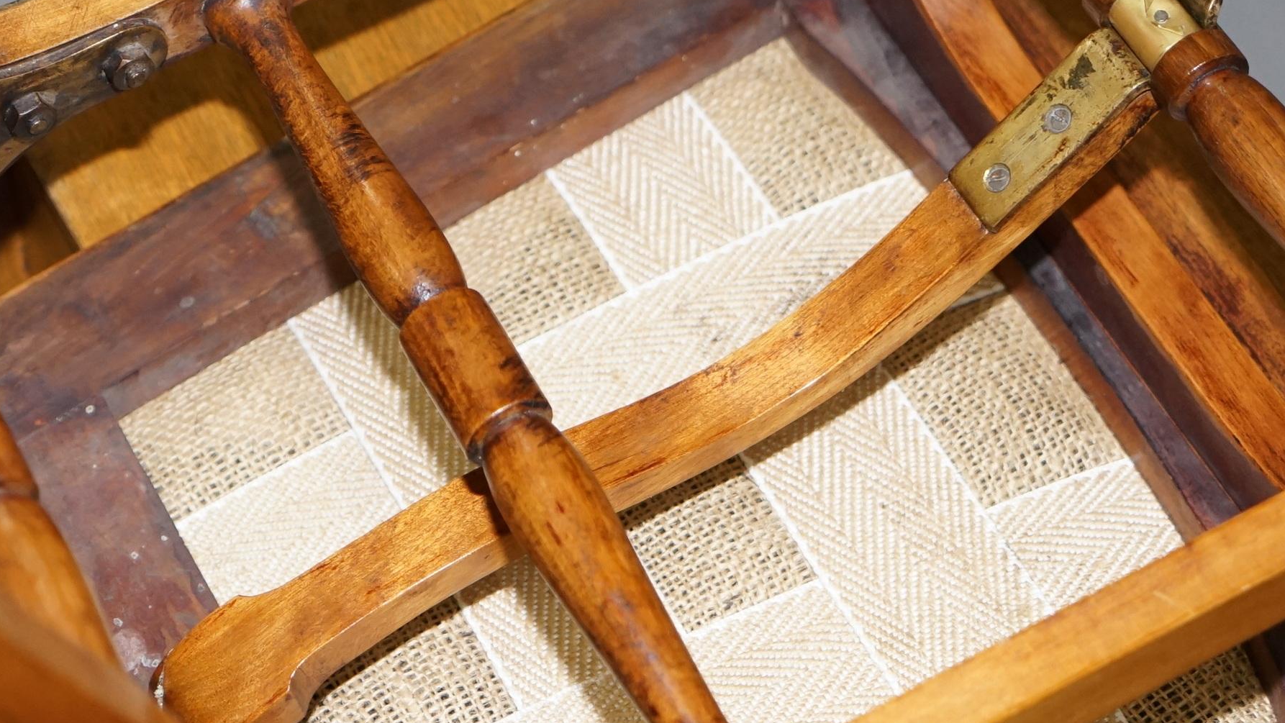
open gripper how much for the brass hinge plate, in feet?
About 0.1 feet.
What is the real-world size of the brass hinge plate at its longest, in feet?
About 0.3 feet.
